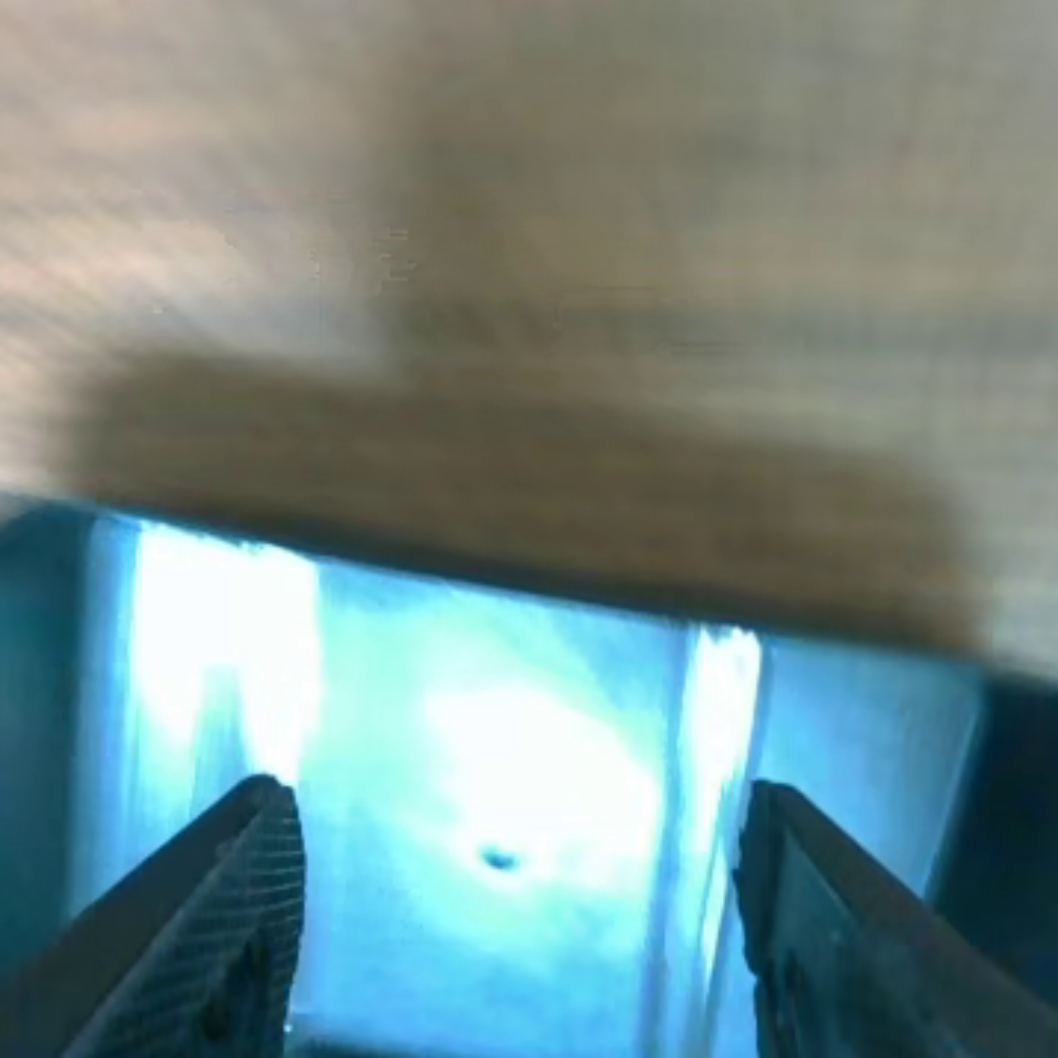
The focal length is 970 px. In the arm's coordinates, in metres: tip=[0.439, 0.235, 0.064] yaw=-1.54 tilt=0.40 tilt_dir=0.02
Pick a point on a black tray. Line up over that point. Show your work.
Black tray: pixel (13, 737)
Going straight down, the gripper lands at: (555, 614)
Gap right in the image ≈ -0.093 m
Gap up in the image ≈ -0.016 m
Image right, in the arm's axes = (cos(yaw), sin(yaw)) = (cos(-1.54), sin(-1.54)) = (0.031, -1.000)
Image up, in the arm's axes = (-sin(yaw), cos(yaw)) = (1.000, 0.031)
Move = gap right * image right + gap up * image up = -0.093 * (0.031, -1.000) + (-0.016) * (1.000, 0.031) = (-0.019, 0.093) m
Goal = tip + move = (0.439, 0.235) + (-0.019, 0.093) = (0.420, 0.328) m
Distance to move = sqrt((-0.019)^2 + 0.093^2) = 0.095 m
Already lined up (within 0.02 m)? 0.095 >= 0.02, so no
